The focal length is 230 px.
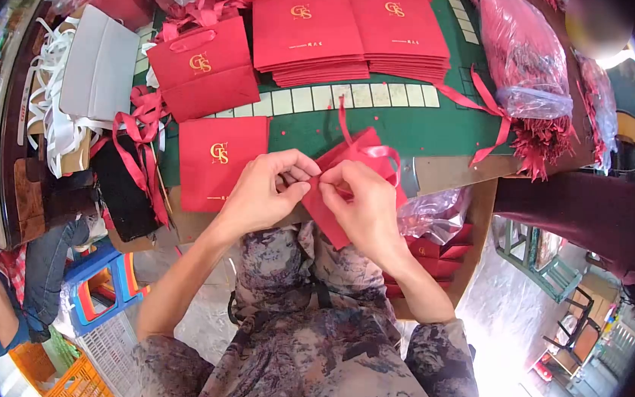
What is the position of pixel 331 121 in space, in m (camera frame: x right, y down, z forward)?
(0.022, -0.118, 0.345)

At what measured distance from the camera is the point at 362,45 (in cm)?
26.2

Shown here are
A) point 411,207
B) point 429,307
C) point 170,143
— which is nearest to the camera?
point 429,307

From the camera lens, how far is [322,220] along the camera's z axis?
0.333m

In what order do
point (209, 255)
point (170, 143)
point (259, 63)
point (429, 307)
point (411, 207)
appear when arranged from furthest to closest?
point (411, 207), point (170, 143), point (429, 307), point (259, 63), point (209, 255)

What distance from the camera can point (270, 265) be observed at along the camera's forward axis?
429 millimetres

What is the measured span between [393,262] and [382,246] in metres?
0.028

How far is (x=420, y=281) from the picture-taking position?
0.277 m

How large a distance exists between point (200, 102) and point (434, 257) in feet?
2.830

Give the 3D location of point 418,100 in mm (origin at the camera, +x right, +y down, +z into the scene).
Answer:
(168, -161, 337)

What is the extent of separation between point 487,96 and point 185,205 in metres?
0.561

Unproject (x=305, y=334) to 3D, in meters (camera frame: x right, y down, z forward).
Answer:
(-0.015, 0.190, 0.288)

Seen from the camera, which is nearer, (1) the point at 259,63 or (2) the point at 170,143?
(1) the point at 259,63

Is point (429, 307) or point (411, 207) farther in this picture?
point (411, 207)

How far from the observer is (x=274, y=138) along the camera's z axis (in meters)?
0.340

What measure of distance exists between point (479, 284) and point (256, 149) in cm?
123.6

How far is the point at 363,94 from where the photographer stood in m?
0.337

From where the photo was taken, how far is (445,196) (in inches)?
25.50

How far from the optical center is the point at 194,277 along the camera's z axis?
23.6 cm

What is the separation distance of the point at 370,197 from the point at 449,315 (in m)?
0.258

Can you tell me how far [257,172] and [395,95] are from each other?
0.253 m

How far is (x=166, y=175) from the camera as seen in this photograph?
1.118 ft
